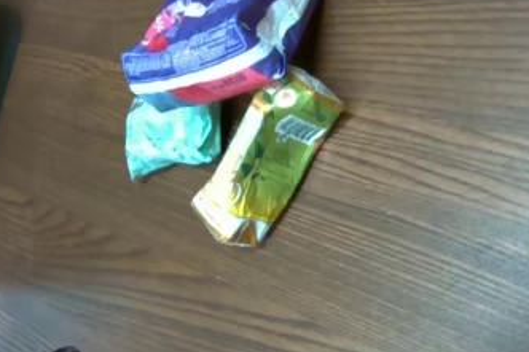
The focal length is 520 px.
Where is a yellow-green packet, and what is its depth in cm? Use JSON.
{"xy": [266, 156], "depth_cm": 37.3}
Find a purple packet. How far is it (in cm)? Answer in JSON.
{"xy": [225, 21], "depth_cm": 32.6}
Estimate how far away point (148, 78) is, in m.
0.360
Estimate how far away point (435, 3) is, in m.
0.380
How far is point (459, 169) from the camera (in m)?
0.353
